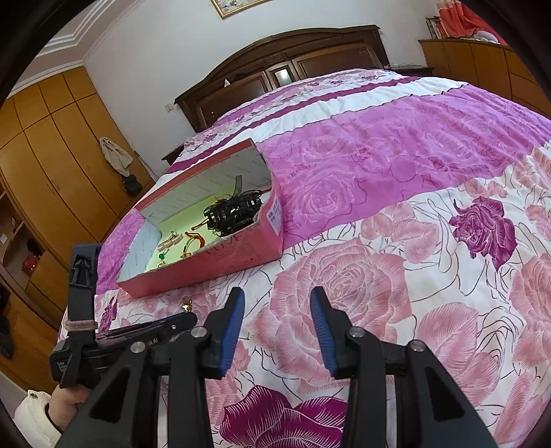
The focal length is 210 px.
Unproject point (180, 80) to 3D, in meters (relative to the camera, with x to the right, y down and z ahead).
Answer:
(-0.941, -1.565, 1.483)

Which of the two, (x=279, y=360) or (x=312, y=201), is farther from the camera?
(x=312, y=201)

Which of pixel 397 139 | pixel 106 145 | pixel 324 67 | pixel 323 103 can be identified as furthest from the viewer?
pixel 106 145

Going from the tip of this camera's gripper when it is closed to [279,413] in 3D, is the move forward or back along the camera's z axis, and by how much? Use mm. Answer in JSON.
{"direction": "back", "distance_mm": 24}

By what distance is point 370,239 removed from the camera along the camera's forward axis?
0.17m

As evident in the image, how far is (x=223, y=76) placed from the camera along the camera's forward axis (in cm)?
147.4

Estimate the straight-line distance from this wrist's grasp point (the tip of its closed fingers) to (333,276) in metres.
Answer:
0.06

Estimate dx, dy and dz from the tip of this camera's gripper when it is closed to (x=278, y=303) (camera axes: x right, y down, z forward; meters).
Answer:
(0.001, 0.018, 0.047)

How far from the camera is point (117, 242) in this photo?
0.54 metres

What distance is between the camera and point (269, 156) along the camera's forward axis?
410 mm

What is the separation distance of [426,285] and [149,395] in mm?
171

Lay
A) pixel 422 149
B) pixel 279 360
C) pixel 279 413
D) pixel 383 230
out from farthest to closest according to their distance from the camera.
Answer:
pixel 422 149
pixel 383 230
pixel 279 360
pixel 279 413

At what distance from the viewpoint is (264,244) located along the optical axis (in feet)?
0.67

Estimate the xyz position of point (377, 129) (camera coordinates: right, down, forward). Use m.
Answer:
(0.182, -0.197, 0.311)

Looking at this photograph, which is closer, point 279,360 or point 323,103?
point 279,360

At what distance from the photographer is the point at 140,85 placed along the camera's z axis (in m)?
1.44

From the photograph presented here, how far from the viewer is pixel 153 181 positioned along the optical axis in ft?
7.38

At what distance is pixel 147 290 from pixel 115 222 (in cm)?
205.2

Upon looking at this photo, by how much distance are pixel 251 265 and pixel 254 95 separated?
184.7cm

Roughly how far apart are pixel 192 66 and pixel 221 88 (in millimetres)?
421

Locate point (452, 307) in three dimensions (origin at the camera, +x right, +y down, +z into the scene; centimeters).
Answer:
(12.1, 4.7, 10.1)

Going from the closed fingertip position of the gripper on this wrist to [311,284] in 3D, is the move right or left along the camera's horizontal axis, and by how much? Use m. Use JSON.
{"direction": "right", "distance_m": 0.029}

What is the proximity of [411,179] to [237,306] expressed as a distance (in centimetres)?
22.6

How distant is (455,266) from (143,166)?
280.7 cm

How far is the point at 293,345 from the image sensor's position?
0.14m

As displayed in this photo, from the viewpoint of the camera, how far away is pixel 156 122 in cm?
178.5
